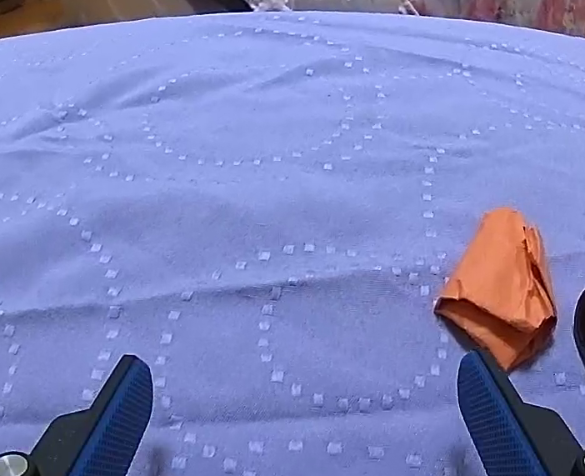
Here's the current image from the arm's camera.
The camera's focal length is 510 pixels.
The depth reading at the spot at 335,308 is 15.8 centimeters.
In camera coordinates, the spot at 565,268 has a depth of 16.6 centimeters.
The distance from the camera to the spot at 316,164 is 20.6 centimeters.
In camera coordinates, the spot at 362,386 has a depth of 13.9 centimeters.
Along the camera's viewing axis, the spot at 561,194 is 19.2 centimeters out.
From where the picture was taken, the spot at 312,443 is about 12.8 centimeters away.
